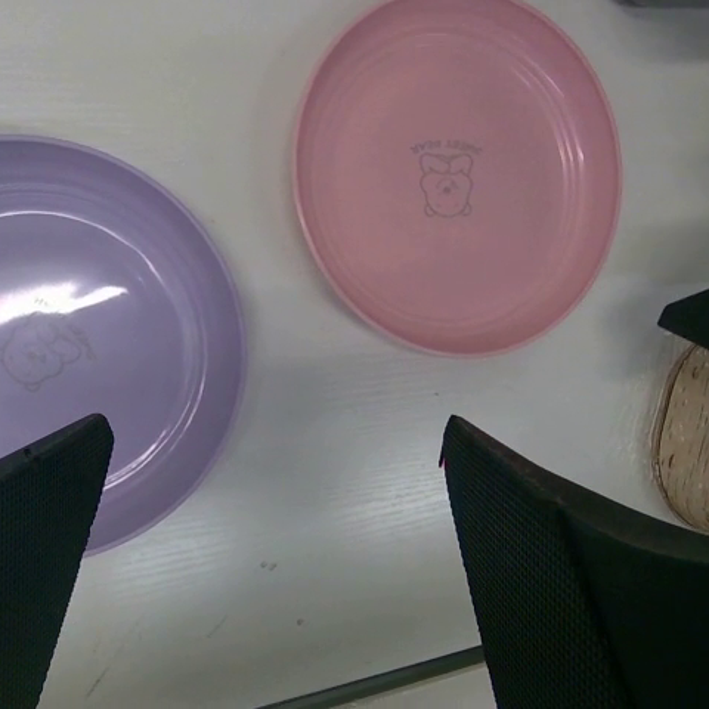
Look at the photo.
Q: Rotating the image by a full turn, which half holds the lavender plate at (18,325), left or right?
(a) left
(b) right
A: a
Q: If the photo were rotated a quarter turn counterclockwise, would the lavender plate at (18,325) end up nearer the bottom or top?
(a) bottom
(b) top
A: a
